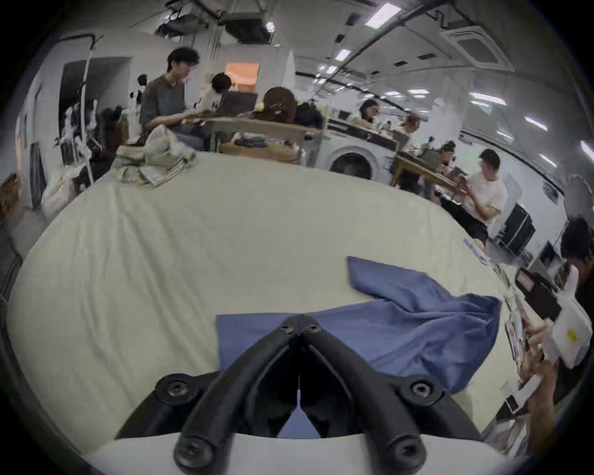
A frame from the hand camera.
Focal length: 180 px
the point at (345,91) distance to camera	520.2 centimeters
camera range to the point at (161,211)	33.0 centimeters
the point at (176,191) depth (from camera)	40.7 centimeters
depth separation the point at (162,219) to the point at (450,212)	89.9 centimeters
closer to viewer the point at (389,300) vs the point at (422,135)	the point at (389,300)
